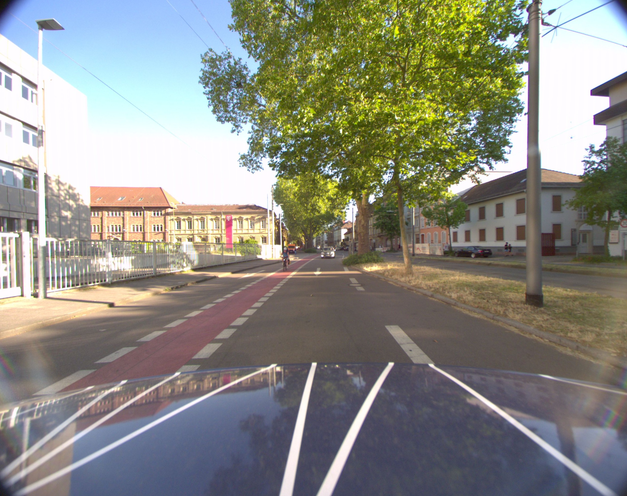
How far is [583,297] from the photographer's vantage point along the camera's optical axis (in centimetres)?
635

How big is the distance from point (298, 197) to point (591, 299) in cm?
1982

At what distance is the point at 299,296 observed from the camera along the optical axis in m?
7.66

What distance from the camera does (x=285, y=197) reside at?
5992 centimetres

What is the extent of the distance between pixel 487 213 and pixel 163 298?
39.5 metres

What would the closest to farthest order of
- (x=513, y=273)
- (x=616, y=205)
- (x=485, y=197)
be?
(x=513, y=273) → (x=616, y=205) → (x=485, y=197)

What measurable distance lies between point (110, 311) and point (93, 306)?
72 cm

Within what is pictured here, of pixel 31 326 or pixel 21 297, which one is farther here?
pixel 21 297

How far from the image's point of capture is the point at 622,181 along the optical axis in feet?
54.2

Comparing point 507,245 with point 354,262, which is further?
point 507,245

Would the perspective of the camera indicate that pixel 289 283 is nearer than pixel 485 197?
Yes

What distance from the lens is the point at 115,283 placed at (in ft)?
34.3

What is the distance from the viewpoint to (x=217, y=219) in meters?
54.4

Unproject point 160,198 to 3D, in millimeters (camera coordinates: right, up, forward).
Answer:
(-36950, 11984, 55281)

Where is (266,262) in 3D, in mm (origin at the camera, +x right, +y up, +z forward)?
(-5164, -1620, 25313)

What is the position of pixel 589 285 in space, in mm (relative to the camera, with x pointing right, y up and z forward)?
(10927, -1491, 8913)

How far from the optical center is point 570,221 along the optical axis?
26068 mm

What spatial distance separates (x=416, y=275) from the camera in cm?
980

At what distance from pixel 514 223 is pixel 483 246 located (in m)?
5.53

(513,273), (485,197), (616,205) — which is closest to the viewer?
(513,273)

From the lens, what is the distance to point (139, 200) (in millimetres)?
54018

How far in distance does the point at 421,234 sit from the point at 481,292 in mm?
46821

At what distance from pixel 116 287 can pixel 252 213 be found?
153 feet
